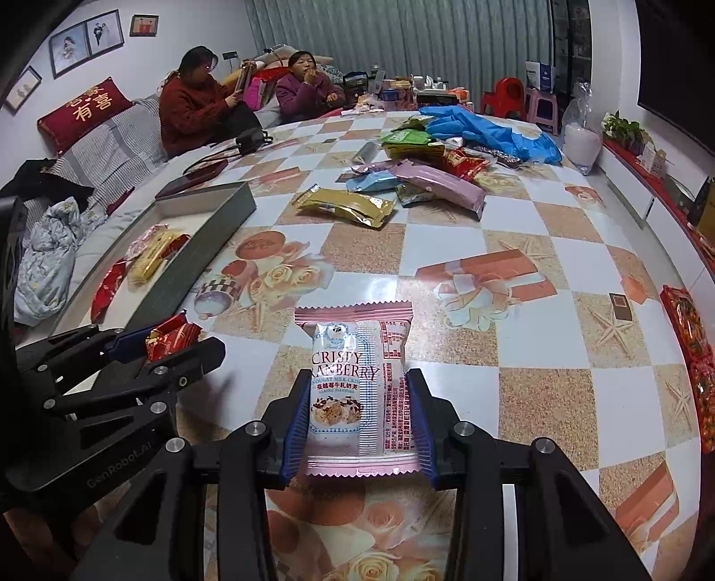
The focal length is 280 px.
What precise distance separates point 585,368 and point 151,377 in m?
0.229

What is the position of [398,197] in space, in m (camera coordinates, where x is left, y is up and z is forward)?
(-0.038, 0.106, 0.255)

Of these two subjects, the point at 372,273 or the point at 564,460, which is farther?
the point at 372,273

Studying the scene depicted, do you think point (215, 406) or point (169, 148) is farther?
point (169, 148)

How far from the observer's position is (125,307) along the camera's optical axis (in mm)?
212

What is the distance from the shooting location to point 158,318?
182 millimetres

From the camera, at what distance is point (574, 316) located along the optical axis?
5.73 inches

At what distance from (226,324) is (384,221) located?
153 millimetres

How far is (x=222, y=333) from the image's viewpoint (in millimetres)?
179

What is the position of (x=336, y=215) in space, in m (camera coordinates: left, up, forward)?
(0.022, 0.083, 0.244)

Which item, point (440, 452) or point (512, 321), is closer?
point (440, 452)

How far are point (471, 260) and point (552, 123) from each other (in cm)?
304.6

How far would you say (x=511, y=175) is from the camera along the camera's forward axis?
10.51 inches

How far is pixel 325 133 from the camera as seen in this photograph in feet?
1.452

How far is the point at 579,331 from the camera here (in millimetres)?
138

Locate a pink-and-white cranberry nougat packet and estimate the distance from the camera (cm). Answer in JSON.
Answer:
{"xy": [358, 393], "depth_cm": 10.3}

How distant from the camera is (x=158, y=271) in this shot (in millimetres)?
238

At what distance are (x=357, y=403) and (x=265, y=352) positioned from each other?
3.40 inches
